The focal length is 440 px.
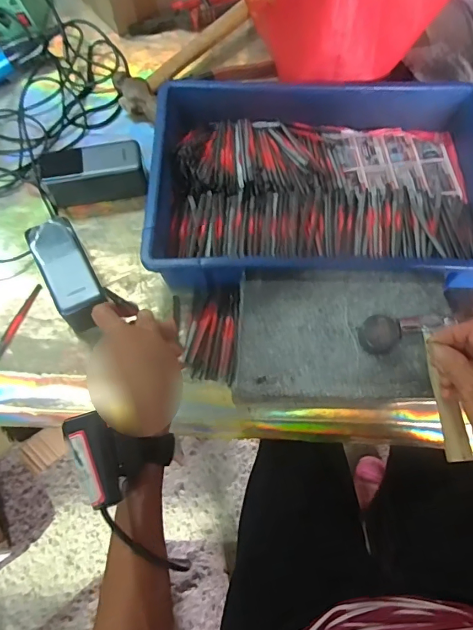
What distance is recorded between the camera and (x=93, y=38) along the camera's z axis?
2.453 feet

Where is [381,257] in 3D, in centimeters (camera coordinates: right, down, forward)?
(17.6, -6.8, 52.3)

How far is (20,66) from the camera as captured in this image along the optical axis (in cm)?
71.7

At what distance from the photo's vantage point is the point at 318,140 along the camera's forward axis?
0.637m

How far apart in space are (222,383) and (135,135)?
400 millimetres

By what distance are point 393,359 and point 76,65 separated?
0.659 meters

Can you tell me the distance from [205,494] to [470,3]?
3.443ft

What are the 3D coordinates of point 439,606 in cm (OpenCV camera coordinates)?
(17.8, 25.6, 35.4)

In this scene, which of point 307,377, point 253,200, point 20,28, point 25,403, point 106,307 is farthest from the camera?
point 20,28

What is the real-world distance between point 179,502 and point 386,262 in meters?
0.699

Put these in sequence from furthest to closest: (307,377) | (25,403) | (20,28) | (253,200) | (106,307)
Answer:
1. (20,28)
2. (253,200)
3. (25,403)
4. (307,377)
5. (106,307)

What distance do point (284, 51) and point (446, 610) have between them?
68.3 cm

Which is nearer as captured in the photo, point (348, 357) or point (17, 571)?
point (348, 357)

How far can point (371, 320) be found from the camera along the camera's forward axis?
444 mm

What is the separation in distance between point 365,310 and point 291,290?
3.29 inches

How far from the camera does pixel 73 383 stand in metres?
0.510

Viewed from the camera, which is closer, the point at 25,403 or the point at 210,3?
the point at 25,403

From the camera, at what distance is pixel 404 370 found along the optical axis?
0.441m

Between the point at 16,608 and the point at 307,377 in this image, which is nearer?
the point at 307,377

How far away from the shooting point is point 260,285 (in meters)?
0.489

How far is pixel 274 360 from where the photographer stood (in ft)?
1.485

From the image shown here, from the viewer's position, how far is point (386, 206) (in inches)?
21.42

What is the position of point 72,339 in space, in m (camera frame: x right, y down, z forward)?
(-0.193, 0.032, 0.528)
